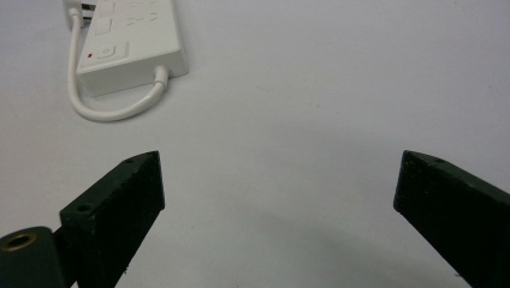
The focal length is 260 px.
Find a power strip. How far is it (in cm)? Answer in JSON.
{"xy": [134, 42], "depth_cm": 22.8}
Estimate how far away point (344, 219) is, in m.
0.135
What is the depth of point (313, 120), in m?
0.182
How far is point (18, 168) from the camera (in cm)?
17.8
